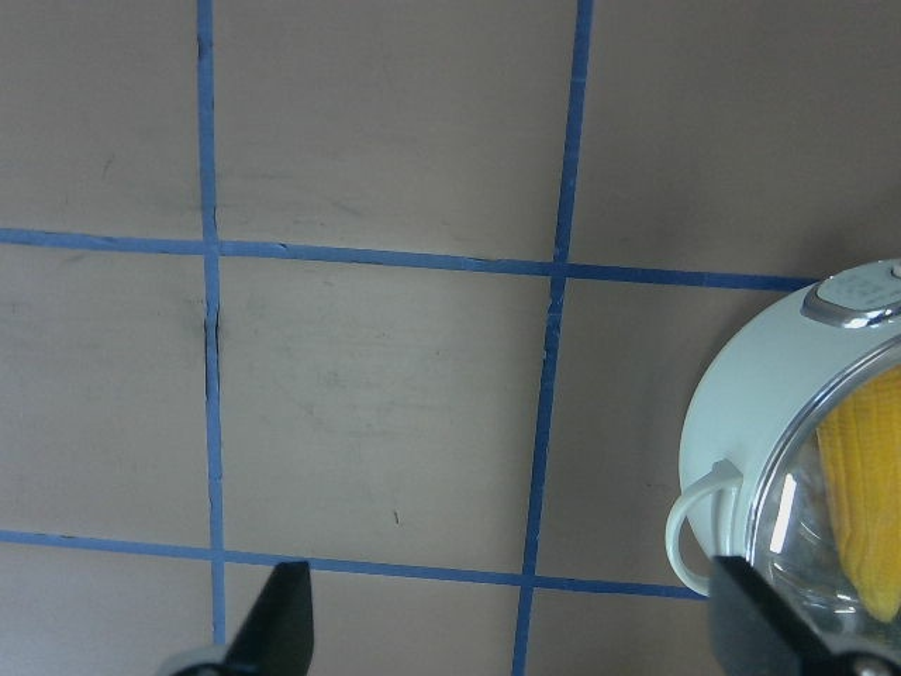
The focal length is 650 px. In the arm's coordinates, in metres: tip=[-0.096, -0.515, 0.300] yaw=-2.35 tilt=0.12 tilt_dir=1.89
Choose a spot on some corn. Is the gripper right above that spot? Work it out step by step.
Corn: pixel (859, 437)
Where the gripper would land: (496, 330)
Offset right in the image ≈ 0.204 m
Offset up in the image ≈ -0.043 m
Image right, in the arm's axes = (cos(yaw), sin(yaw)) = (cos(-2.35), sin(-2.35)) = (-0.703, -0.711)
Image up, in the arm's axes = (-sin(yaw), cos(yaw)) = (0.711, -0.703)
Move = offset right · image right + offset up · image up = 0.204 · (-0.703, -0.711) + (-0.043) · (0.711, -0.703) = (-0.174, -0.115) m
Target = tip + move = (-0.096, -0.515) + (-0.174, -0.115) = (-0.270, -0.630) m
Length of the move = √((-0.174)² + (-0.115)²) = 0.209 m
Lined up (within 0.02 m)? 0.209 ≥ 0.02, so no
